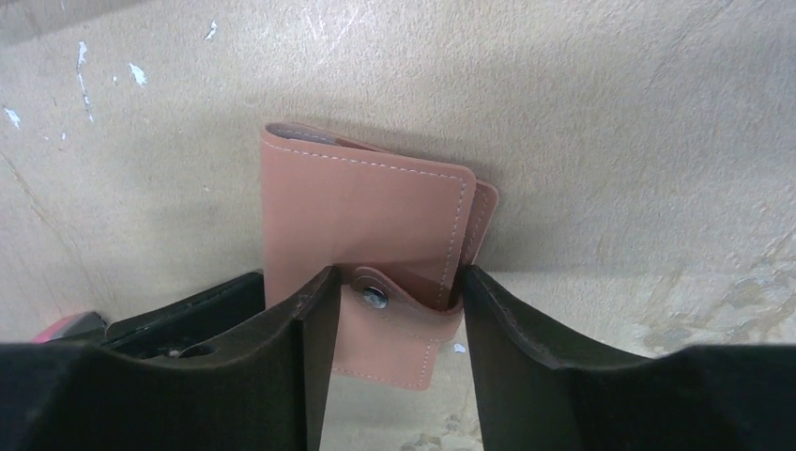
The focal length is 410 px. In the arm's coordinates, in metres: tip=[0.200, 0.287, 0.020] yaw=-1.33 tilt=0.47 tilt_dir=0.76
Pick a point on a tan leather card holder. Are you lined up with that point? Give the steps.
Tan leather card holder: pixel (379, 213)
Going straight down, the gripper lands at: (401, 273)
Gap right in the image ≈ -0.006 m
Gap up in the image ≈ 0.026 m
Image right, in the arm's axes = (cos(yaw), sin(yaw)) = (cos(-1.33), sin(-1.33)) = (0.238, -0.971)
Image up, in the arm's axes = (-sin(yaw), cos(yaw)) = (0.971, 0.238)
Move = gap right × image right + gap up × image up = -0.006 × (0.238, -0.971) + 0.026 × (0.971, 0.238) = (0.024, 0.012) m
New position = tip + move = (0.200, 0.287) + (0.024, 0.012) = (0.224, 0.299) m
Length of the move = √(0.024² + 0.012²) = 0.027 m
Lined up (within 0.02 m)? 0.027 ≥ 0.02, so no
